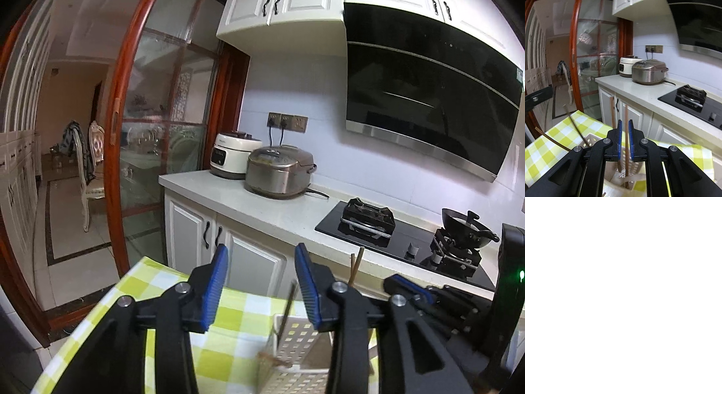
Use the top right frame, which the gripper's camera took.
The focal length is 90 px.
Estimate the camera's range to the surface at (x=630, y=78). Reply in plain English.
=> Estimated at 1024mm.
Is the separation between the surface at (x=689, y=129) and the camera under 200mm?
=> Nope
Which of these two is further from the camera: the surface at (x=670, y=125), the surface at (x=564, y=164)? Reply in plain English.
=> Farther: the surface at (x=670, y=125)
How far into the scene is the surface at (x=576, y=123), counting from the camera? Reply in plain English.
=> 454mm or so.
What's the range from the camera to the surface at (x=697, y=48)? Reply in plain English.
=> The camera is 522mm from the surface at (x=697, y=48).
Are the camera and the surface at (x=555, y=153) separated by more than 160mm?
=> Yep
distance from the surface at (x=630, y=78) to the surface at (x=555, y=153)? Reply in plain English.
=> Roughly 960mm in a straight line.
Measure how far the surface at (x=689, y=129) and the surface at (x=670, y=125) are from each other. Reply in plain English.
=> Around 120mm, point to point.
